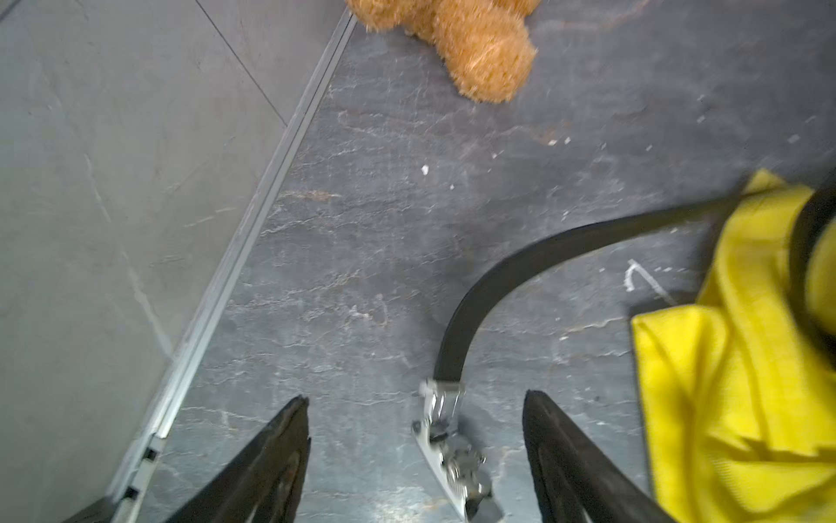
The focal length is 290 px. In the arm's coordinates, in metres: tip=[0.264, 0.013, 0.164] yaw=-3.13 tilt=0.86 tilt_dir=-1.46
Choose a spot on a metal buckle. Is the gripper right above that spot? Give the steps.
Metal buckle: pixel (454, 460)
Where the gripper would land: (439, 393)
Error right in the image ≈ 0.009 m
Error up in the image ≈ -0.040 m
Image right, in the arm's axes = (cos(yaw), sin(yaw)) = (cos(-3.13), sin(-3.13)) = (-1.000, -0.012)
Image up, in the arm's axes = (-sin(yaw), cos(yaw)) = (0.012, -1.000)
Move = error right × image right + error up × image up = 0.009 × (-1.000, -0.012) + (-0.040) × (0.012, -1.000) = (-0.009, 0.040) m
New position = tip + move = (0.264, 0.013) + (-0.009, 0.040) = (0.255, 0.053) m
Length of the move = √((-0.009)² + 0.040²) = 0.041 m
Lined up (within 0.02 m)? 0.041 ≥ 0.02, so no
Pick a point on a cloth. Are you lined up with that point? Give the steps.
Cloth: pixel (736, 380)
Where the gripper would land: (439, 393)
Error right in the image ≈ 0.191 m
Error up in the image ≈ 0.007 m
Image right, in the arm's axes = (cos(yaw), sin(yaw)) = (cos(-3.13), sin(-3.13)) = (-1.000, -0.012)
Image up, in the arm's axes = (-sin(yaw), cos(yaw)) = (0.012, -1.000)
Move = error right × image right + error up × image up = 0.191 × (-1.000, -0.012) + 0.007 × (0.012, -1.000) = (-0.191, -0.009) m
New position = tip + move = (0.264, 0.013) + (-0.191, -0.009) = (0.073, 0.004) m
Length of the move = √((-0.191)² + (-0.009)²) = 0.191 m
Lined up (within 0.02 m)? 0.191 ≥ 0.02, so no
